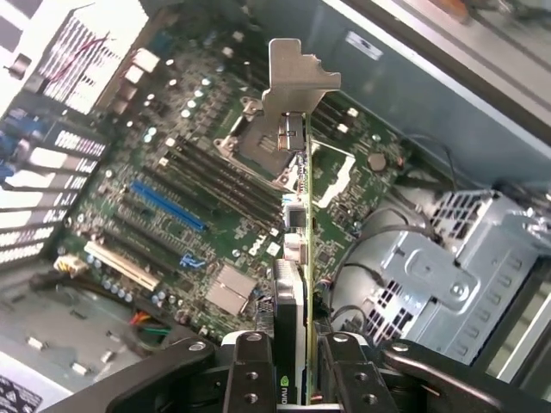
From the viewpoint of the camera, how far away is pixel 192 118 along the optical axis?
1.224 ft

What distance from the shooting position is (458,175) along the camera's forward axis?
38.7cm

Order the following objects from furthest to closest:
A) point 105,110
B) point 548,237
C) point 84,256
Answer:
point 84,256 → point 105,110 → point 548,237

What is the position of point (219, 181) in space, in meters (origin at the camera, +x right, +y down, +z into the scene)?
(-0.060, -0.032, 0.375)

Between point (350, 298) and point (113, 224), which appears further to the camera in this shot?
point (350, 298)

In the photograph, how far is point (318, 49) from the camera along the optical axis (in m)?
0.319

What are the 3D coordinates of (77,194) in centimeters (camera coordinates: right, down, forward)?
(-21.5, -1.7, 36.8)

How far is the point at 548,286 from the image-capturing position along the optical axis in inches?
12.15

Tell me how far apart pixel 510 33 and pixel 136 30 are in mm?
427

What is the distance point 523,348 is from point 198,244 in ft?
1.003

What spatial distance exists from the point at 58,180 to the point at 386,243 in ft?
1.153

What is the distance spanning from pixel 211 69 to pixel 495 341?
0.397m

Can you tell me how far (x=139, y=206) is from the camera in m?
0.374

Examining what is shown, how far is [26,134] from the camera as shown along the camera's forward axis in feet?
0.849

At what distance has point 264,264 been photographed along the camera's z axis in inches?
15.09

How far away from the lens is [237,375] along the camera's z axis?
83mm

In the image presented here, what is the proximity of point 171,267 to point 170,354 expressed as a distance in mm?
294

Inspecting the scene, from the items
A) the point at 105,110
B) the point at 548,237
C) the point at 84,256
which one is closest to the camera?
the point at 548,237

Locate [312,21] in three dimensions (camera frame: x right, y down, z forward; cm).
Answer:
(3.2, -15.8, 28.2)

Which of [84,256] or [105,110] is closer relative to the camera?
[105,110]

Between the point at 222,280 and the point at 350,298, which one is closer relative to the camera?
the point at 222,280

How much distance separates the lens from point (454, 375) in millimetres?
85

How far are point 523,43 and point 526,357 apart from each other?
367 millimetres
